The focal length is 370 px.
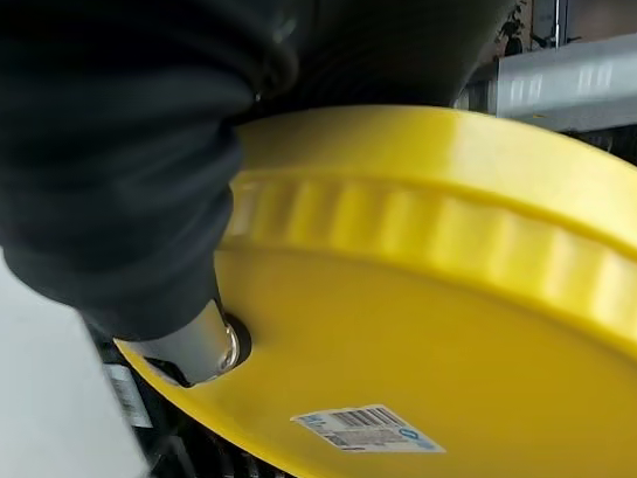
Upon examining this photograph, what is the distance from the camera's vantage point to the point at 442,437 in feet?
0.474

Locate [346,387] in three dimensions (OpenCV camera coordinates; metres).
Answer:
(0.011, 0.056, 0.134)

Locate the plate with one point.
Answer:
[461, 355]

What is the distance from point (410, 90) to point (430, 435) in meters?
0.130

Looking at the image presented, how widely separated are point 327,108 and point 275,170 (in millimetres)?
18

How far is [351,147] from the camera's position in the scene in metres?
0.077

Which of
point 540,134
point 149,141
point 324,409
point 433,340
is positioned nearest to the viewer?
point 149,141

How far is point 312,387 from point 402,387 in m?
0.038

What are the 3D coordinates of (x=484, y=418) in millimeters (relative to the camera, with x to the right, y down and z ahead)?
(56, 61, 124)

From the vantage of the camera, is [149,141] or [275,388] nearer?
[149,141]

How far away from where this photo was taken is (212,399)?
0.586 ft

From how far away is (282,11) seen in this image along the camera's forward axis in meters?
0.055

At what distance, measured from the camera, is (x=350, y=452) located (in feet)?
0.588

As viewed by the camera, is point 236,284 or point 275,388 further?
point 275,388

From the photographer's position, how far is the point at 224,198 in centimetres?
7.3

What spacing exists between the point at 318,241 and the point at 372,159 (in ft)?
0.063

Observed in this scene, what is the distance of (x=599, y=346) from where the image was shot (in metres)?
0.073

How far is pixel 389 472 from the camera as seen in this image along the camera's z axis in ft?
0.597
